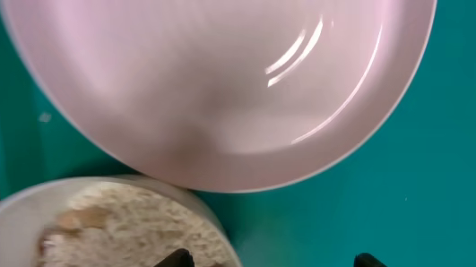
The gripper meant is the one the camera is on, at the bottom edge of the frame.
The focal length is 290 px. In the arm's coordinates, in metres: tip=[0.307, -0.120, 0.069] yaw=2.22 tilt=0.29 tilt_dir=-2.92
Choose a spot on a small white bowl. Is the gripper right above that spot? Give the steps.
Small white bowl: at (19, 216)
Where the gripper would land: (256, 196)
Gap right in the picture ≈ -0.103 m
Gap up in the picture ≈ 0.003 m
Picture right, in the arm's axes = (cos(yaw), sin(yaw)) = (cos(2.22), sin(2.22)) = (-0.605, 0.797)
Picture up, in the arm's axes = (-sin(yaw), cos(yaw)) = (-0.797, -0.605)
Move = gap right × picture right + gap up × picture up = -0.103 × (-0.605, 0.797) + 0.003 × (-0.797, -0.605) = (0.060, -0.084) m
Goal = tip + move = (0.307, -0.120) + (0.060, -0.084) = (0.367, -0.204) m
Distance to move = √(0.060² + (-0.084)²) = 0.103 m
Lined up (within 0.02 m)? 0.103 ≥ 0.02, so no
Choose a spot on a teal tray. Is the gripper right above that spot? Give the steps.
Teal tray: at (403, 204)
Where the gripper would land: (256, 196)
Gap right in the picture ≈ 0.092 m
Gap up in the picture ≈ -0.008 m
Picture right, in the arm's axes = (cos(yaw), sin(yaw)) = (cos(2.22), sin(2.22)) = (-0.605, 0.797)
Picture up, in the arm's axes = (-sin(yaw), cos(yaw)) = (-0.797, -0.605)
Move = gap right × picture right + gap up × picture up = 0.092 × (-0.605, 0.797) + (-0.008) × (-0.797, -0.605) = (-0.049, 0.078) m
Goal = tip + move = (0.307, -0.120) + (-0.049, 0.078) = (0.258, -0.042) m
Distance to move = √((-0.049)² + 0.078²) = 0.092 m
Lined up (within 0.02 m)? 0.092 ≥ 0.02, so no
